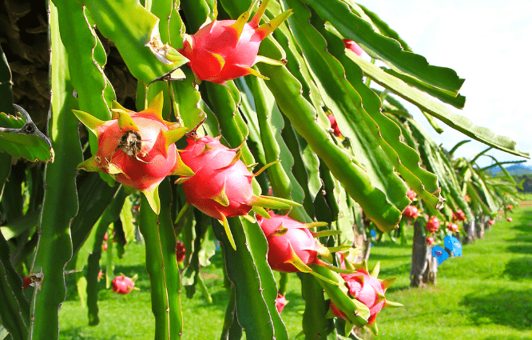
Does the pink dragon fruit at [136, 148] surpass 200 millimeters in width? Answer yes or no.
no
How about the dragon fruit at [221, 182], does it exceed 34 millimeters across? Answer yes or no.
yes
